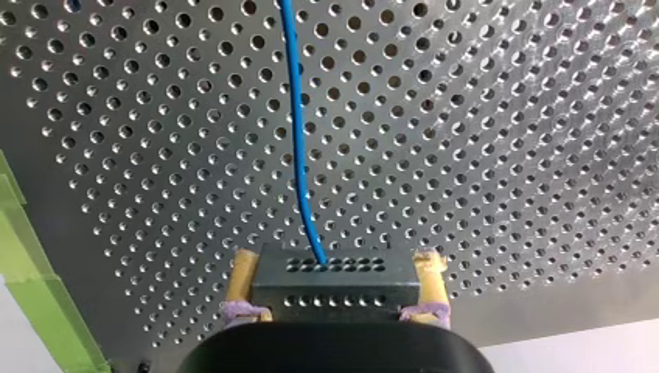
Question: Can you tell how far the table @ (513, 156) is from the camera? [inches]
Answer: ~13.3in

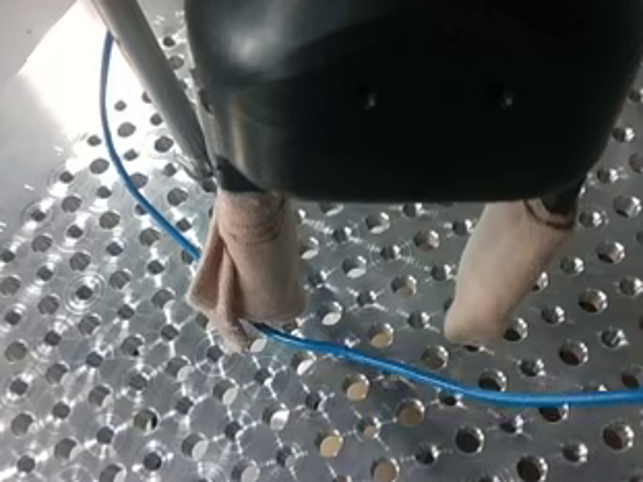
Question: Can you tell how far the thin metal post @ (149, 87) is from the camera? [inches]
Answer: ~8.7in

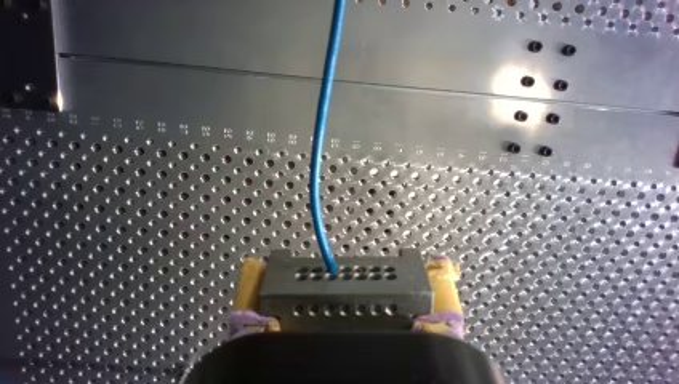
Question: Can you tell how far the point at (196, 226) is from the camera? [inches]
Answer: ~19.0in

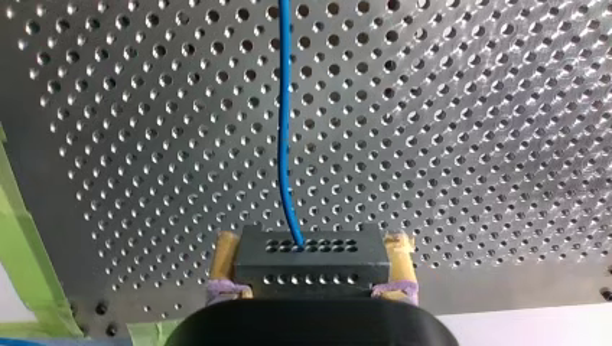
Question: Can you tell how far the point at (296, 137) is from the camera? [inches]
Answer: ~13.5in

